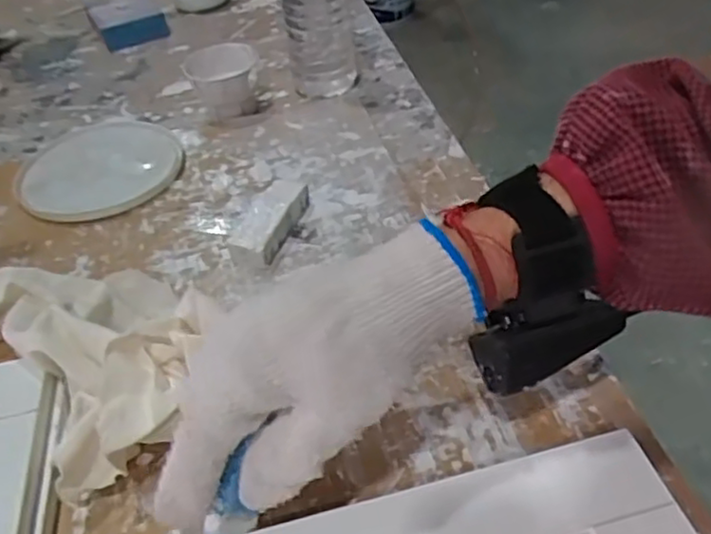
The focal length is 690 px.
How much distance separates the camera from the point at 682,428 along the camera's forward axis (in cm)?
116.4

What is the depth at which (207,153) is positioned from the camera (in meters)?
0.555

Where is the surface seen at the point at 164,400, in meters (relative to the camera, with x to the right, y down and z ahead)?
(-0.087, 0.061, 0.320)

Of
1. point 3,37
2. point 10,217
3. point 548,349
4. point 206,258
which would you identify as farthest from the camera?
point 3,37

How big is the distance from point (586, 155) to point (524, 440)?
5.47 inches

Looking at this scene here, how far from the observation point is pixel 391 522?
29.5 centimetres

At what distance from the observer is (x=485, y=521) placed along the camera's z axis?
29.3cm

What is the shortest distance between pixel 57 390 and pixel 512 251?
9.63 inches

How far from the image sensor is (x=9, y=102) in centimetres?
66.8

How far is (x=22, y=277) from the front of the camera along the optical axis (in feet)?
1.297

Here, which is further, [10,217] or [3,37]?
[3,37]

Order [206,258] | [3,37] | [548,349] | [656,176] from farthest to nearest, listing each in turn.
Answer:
[3,37] > [206,258] > [548,349] > [656,176]

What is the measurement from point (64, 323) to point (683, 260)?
29.0 centimetres

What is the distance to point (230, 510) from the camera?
0.935ft

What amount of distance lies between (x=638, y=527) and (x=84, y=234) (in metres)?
0.390

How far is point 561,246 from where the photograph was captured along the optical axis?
27.8 cm

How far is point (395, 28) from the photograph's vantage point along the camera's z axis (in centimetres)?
254.0

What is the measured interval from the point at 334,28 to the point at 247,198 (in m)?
0.176

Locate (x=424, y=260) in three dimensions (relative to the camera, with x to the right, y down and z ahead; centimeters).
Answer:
(2.7, -0.2, 27.3)

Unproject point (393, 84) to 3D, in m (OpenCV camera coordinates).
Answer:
(0.035, -0.166, 0.628)

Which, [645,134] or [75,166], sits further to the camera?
[75,166]

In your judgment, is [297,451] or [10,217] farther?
[10,217]

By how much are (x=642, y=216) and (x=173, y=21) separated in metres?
0.662
